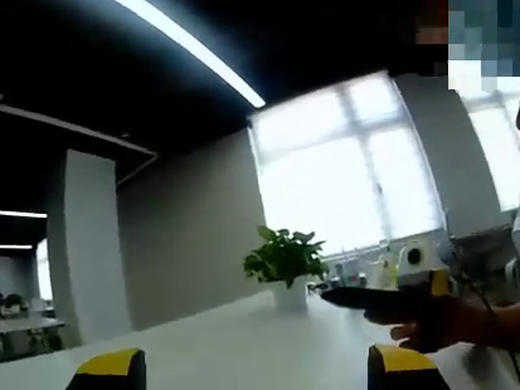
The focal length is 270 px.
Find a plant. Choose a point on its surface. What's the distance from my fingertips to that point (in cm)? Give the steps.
Where the fingertips would meet: at (244, 330), depth ≈ 12.4 cm
Plant: at (286, 257), depth ≈ 108.2 cm
Ahead = object depth − fingertip depth = 108.2 − 12.4 = 95.8 cm
Right of the fingertips ≈ 15.5 cm
Down from the fingertips ≈ 6.9 cm
Total distance = √(ahead² + right² + down²) = √(95.8² + 15.5² + 6.9²) = 97.3 cm
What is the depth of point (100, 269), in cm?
266.4
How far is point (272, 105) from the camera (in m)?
2.764
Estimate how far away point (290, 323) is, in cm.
78.4
